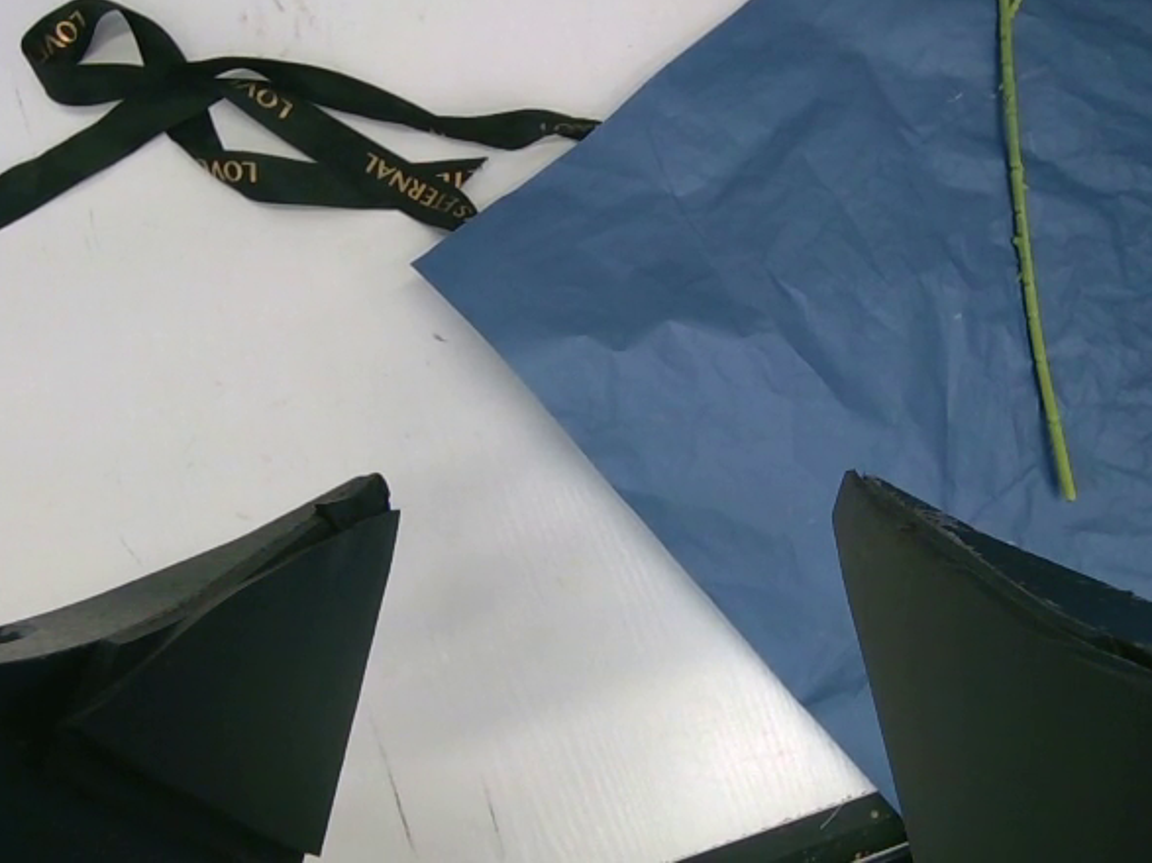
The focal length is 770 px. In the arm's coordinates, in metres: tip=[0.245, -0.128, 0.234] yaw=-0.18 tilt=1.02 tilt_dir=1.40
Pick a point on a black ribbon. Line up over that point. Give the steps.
Black ribbon: pixel (167, 97)
Spot straight below the gripper: (630, 503)
Offset right in the picture ≈ -0.236 m
Offset up in the picture ≈ 0.207 m
Picture right, in the arm's axes = (cos(yaw), sin(yaw)) = (cos(-0.18), sin(-0.18)) = (0.984, -0.179)
Picture up, in the arm's axes = (-sin(yaw), cos(yaw)) = (0.179, 0.984)
Move = offset right × picture right + offset up × picture up = -0.236 × (0.984, -0.179) + 0.207 × (0.179, 0.984) = (-0.195, 0.246) m
Goal = tip + move = (0.245, -0.128) + (-0.195, 0.246) = (0.050, 0.118) m
Length of the move = √((-0.195)² + 0.246²) = 0.314 m
Lined up already (within 0.02 m)? 0.314 ≥ 0.02, so no
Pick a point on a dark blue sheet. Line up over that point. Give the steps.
Dark blue sheet: pixel (756, 293)
Spot straight below the gripper: (630, 503)
Offset right in the picture ≈ 0.061 m
Offset up in the picture ≈ 0.102 m
Picture right, in the arm's axes = (cos(yaw), sin(yaw)) = (cos(-0.18), sin(-0.18)) = (0.984, -0.179)
Picture up, in the arm's axes = (-sin(yaw), cos(yaw)) = (0.179, 0.984)
Move = offset right × picture right + offset up × picture up = 0.061 × (0.984, -0.179) + 0.102 × (0.179, 0.984) = (0.078, 0.089) m
Goal = tip + move = (0.245, -0.128) + (0.078, 0.089) = (0.323, -0.039) m
Length of the move = √(0.078² + 0.089²) = 0.118 m
Lined up already (within 0.02 m)? 0.118 ≥ 0.02, so no
